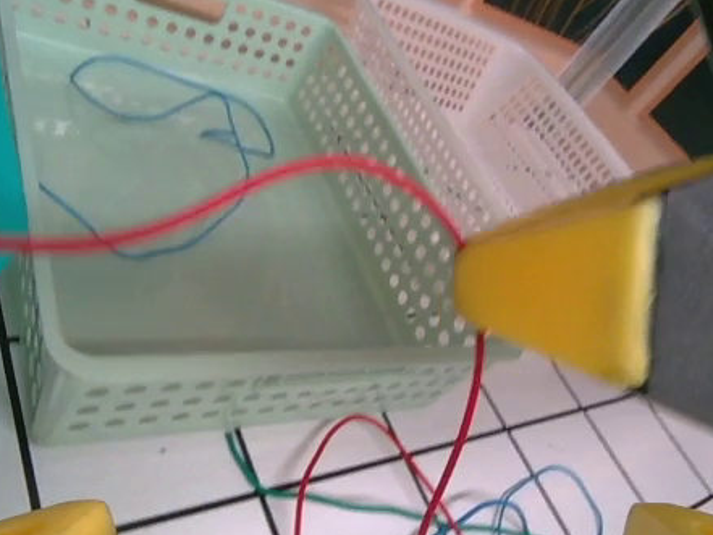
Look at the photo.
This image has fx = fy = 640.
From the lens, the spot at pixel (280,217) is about 46 centimetres away.
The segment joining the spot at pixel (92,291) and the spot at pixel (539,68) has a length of 55 centimetres.
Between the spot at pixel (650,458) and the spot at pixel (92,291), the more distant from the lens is the spot at pixel (650,458).
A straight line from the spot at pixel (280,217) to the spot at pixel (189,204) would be 7 centimetres long.
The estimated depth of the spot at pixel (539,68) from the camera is 70 centimetres.
